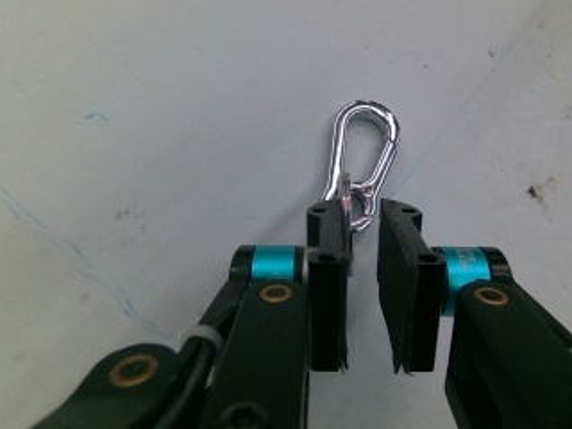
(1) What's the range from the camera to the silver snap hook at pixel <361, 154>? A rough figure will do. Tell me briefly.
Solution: Around 5 inches.
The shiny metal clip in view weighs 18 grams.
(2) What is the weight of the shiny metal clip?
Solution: 18 grams
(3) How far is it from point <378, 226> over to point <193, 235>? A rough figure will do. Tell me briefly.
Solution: It comes to 2 inches.
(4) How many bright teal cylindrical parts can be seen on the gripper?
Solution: Two
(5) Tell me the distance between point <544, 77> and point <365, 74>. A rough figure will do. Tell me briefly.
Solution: Around 3 inches, point to point.
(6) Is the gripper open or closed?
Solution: Open
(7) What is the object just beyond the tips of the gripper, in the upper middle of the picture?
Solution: A silver carabiner
